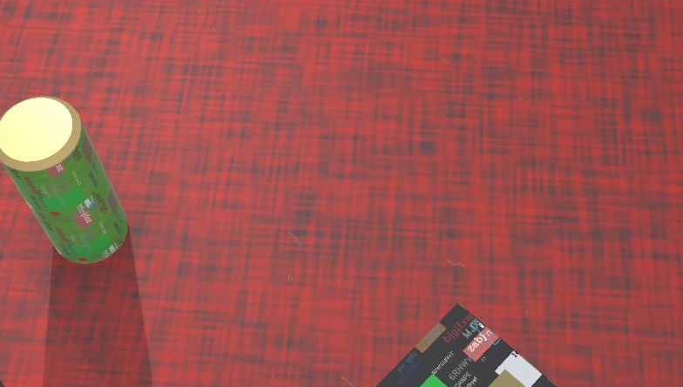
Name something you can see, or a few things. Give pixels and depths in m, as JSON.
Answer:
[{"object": "can", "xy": [61, 178], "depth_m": 0.610}]

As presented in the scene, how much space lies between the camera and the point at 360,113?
2.502ft

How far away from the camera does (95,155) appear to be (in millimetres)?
640

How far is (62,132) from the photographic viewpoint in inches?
23.74

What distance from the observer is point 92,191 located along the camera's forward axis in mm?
644

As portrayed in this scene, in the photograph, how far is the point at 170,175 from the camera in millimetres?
742

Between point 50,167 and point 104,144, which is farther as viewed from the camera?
point 104,144

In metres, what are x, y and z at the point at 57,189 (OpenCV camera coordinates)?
(-0.173, -0.002, 0.617)

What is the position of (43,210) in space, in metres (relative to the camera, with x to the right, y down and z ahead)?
(-0.187, 0.011, 0.639)

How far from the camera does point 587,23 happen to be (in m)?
0.796

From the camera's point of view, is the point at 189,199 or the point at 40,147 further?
the point at 189,199

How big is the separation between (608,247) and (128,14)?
1.365 ft

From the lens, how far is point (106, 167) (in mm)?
747

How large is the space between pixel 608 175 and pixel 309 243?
8.67 inches

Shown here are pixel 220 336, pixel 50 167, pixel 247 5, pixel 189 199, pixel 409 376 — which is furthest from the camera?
pixel 247 5

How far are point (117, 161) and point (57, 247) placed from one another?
0.279ft

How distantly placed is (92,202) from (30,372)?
123mm

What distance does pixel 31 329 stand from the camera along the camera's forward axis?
68.7cm
